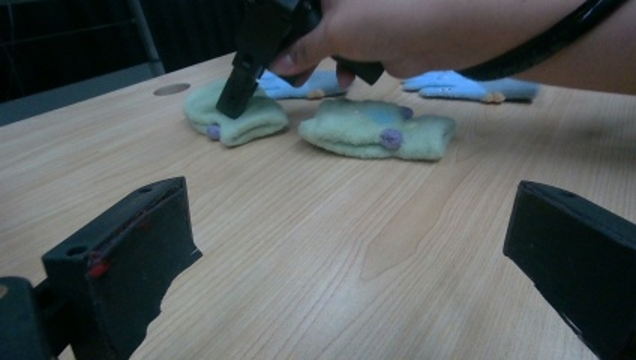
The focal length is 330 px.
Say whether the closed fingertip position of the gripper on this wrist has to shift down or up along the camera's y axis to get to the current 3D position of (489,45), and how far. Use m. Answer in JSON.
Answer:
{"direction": "up", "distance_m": 0.090}

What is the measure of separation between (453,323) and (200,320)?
112 millimetres

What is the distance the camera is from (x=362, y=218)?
19.6 centimetres

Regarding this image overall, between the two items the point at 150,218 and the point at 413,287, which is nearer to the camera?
the point at 150,218

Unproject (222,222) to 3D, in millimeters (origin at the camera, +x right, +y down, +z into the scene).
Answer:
(-60, 27, 204)

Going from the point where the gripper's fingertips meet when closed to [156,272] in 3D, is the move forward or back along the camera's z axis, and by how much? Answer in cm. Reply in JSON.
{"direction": "back", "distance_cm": 3.8}

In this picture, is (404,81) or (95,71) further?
(95,71)

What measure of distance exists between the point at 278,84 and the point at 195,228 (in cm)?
24.2

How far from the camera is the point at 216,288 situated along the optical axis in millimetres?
162

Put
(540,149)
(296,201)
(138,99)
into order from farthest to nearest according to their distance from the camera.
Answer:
(138,99) > (540,149) > (296,201)

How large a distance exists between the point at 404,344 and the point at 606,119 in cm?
27.6

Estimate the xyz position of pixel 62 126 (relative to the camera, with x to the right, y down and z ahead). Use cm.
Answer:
(-29.5, -6.2, 37.2)

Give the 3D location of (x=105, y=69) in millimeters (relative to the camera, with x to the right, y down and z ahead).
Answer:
(-991, -516, 1507)

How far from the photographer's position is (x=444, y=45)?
0.207 metres

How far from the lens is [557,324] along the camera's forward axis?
133 millimetres

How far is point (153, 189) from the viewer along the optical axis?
0.268ft

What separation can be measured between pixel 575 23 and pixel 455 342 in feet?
0.594

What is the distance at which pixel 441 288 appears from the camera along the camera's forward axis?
0.152 metres

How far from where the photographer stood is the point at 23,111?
1.324 meters

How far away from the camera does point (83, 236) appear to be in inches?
2.41

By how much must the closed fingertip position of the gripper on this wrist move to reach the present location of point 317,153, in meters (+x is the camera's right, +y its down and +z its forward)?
(-0.010, -0.029, 0.152)

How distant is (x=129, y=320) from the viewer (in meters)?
0.066

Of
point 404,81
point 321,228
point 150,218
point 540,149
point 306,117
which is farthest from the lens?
point 404,81

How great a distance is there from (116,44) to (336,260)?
172.6 centimetres

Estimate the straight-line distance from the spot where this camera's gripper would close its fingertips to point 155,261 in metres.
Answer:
0.062

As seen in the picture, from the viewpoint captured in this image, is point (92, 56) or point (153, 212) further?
point (92, 56)

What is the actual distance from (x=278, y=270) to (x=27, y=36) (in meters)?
1.753
